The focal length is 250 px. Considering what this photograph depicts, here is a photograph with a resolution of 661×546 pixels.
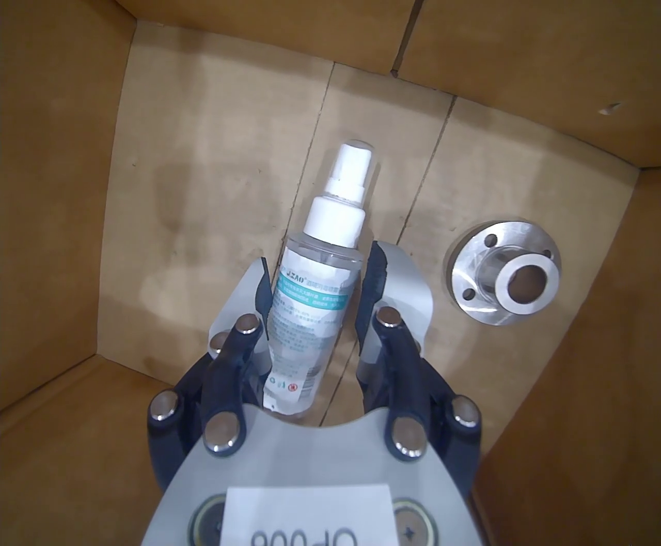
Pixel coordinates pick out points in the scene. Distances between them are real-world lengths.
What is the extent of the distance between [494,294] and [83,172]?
0.225 m

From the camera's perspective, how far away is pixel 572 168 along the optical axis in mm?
116

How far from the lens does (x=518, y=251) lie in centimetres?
11.7

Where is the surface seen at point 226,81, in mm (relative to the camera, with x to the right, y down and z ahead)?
(-49, -99, 129)

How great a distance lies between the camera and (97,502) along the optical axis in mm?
100

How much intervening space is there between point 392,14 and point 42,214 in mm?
180

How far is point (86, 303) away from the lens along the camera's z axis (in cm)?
16.0

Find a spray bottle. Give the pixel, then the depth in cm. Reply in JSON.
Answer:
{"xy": [334, 216], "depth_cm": 10.7}

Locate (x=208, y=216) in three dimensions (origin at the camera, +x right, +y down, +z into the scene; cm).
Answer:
(-6.6, -2.9, 14.7)

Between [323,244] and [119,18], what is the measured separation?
0.529 ft

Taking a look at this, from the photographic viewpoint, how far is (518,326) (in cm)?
13.8

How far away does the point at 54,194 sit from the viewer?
0.395ft

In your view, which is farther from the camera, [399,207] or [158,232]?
[158,232]

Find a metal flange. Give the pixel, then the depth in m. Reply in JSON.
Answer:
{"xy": [471, 257], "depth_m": 0.126}

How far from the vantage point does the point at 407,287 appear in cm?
9.6

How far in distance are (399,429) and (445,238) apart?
10.6 cm

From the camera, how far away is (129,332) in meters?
0.172

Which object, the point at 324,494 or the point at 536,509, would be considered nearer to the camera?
the point at 324,494
